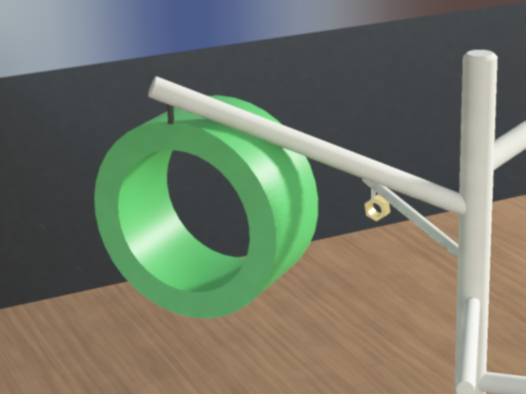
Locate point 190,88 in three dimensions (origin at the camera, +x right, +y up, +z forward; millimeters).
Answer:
(-277, 414, 4820)

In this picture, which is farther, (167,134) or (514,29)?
(514,29)

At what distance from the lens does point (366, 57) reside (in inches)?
203.73

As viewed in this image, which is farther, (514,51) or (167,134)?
(514,51)

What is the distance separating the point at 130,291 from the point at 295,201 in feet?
2.131

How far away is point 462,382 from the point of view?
0.521 metres

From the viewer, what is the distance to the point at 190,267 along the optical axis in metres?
0.671

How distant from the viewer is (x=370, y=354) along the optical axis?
3.660ft

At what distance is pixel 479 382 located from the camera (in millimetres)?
682

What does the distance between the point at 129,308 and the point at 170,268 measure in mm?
564

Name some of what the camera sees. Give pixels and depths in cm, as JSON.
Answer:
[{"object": "nut", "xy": [371, 210], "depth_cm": 75.9}]

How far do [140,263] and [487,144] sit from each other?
18.7 centimetres

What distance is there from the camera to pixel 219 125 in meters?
0.617

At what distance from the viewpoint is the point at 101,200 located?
65.2cm

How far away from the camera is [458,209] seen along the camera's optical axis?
2.127 ft

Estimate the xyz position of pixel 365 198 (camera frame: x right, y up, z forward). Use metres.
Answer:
(0.296, -0.004, 3.669)

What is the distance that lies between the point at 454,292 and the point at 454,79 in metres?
3.676

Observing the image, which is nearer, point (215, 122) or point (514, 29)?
point (215, 122)
